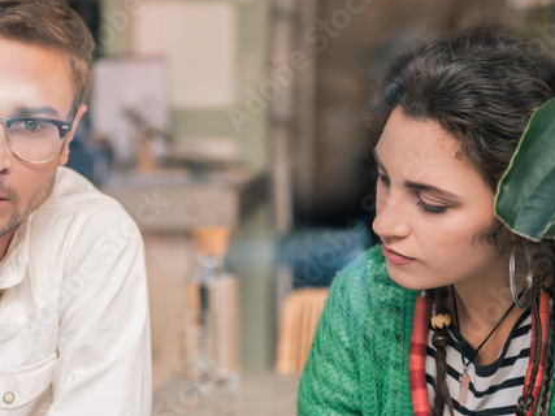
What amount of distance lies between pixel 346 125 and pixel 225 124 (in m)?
1.02

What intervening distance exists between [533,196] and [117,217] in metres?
0.74

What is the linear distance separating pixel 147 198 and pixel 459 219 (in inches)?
93.7

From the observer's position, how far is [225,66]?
14.8 ft

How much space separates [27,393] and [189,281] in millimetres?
1833

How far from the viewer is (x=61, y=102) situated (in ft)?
4.49

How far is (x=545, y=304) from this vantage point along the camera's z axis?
4.54ft

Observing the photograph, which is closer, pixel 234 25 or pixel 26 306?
pixel 26 306

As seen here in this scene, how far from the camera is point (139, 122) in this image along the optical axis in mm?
4186

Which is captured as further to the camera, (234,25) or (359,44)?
(359,44)

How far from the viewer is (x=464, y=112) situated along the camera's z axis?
133 centimetres

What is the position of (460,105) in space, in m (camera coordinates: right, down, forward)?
(0.20, -0.11, 1.33)

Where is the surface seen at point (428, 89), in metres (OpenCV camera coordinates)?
(0.17, -0.13, 1.36)

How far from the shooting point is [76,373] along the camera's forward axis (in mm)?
1395

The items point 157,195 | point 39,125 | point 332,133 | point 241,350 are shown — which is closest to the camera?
point 39,125

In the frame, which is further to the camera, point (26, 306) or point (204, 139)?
point (204, 139)

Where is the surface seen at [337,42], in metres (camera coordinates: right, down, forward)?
(0.27, -0.75, 5.55)

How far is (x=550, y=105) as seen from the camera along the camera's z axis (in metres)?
0.87

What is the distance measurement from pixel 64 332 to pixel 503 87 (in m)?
0.58

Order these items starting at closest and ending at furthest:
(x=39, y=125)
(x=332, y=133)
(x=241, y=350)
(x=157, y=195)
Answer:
(x=39, y=125), (x=157, y=195), (x=241, y=350), (x=332, y=133)

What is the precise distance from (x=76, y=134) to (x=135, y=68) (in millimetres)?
2875

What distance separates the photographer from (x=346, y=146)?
5326 millimetres

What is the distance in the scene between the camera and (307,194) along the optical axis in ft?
16.7
